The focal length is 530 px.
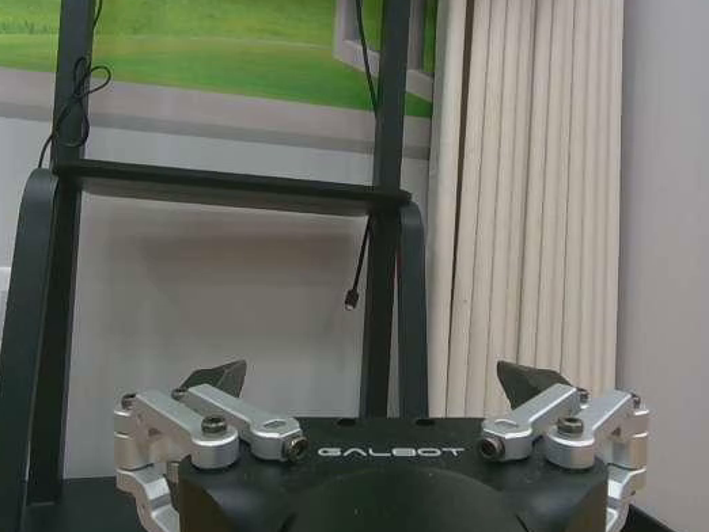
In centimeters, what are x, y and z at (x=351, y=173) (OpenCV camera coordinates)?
(-0.7, -18.4, 104.6)

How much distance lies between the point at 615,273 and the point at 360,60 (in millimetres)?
650

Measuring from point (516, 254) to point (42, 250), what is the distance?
76.4 centimetres

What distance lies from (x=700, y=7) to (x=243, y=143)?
838 millimetres

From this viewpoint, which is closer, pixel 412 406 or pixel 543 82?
pixel 412 406

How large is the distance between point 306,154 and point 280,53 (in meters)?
0.198

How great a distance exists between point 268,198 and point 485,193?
0.401 meters

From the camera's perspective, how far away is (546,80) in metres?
0.983

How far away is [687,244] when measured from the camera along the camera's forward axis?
915 millimetres

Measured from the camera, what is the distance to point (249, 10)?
982 mm

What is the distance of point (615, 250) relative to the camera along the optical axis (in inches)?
40.52

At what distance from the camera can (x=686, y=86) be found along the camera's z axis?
3.031 ft

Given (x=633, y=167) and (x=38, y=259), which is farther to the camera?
(x=633, y=167)

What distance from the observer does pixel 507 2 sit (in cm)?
96.2

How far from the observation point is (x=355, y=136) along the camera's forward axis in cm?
104.4

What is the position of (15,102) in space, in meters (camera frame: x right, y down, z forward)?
(-0.585, -0.283, 0.891)

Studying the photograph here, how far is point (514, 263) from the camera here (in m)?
0.978

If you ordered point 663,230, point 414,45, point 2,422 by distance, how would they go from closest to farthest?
point 2,422 < point 663,230 < point 414,45

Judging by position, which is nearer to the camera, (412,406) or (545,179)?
(412,406)

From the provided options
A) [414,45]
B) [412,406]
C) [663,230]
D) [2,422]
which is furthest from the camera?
[414,45]

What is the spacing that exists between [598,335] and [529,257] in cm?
21.0

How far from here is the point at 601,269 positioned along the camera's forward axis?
1020 millimetres

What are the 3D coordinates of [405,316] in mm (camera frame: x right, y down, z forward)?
(76, 76, 801)
